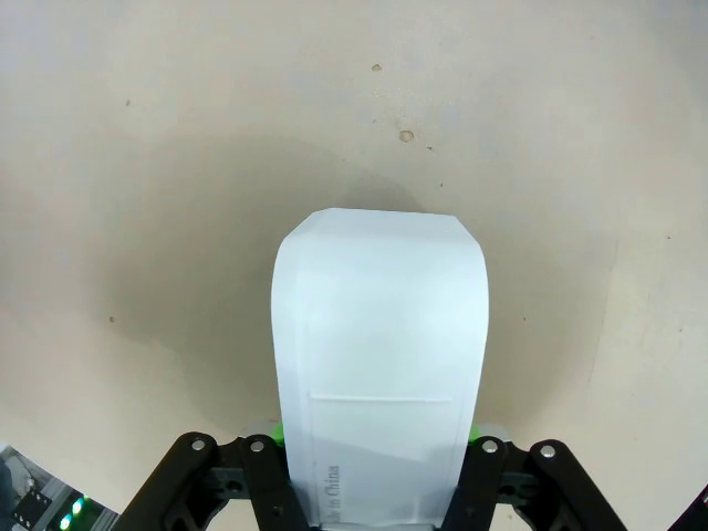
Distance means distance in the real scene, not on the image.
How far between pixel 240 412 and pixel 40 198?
0.149 meters

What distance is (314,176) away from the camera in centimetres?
14.4

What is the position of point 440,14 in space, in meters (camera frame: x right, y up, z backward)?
(0.031, 0.094, -0.122)

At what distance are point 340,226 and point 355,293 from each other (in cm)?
1.8

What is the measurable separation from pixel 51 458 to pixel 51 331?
135mm

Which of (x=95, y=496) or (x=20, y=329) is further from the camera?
(x=95, y=496)

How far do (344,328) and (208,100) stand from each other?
0.364 ft

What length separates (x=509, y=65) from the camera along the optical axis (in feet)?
0.413

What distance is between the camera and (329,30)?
0.417 ft

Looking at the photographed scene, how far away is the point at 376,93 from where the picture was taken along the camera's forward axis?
133mm

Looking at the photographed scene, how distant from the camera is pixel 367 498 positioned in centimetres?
9.3

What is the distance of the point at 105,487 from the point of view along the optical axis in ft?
0.723

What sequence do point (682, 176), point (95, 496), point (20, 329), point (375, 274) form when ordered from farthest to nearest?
1. point (95, 496)
2. point (20, 329)
3. point (682, 176)
4. point (375, 274)

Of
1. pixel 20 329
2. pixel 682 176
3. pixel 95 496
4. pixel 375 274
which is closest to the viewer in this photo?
pixel 375 274

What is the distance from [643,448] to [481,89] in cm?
21.6

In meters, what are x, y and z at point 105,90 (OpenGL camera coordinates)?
(-0.108, 0.079, -0.137)

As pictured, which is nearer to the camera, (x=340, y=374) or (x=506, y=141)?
(x=340, y=374)

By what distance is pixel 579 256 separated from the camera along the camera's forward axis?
14.6cm

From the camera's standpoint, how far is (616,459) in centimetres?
17.9

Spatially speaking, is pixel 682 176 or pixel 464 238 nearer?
pixel 464 238

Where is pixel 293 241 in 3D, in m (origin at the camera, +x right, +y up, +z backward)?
(-0.013, 0.007, -0.083)

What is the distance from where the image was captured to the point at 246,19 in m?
0.127

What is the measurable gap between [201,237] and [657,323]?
8.31 inches
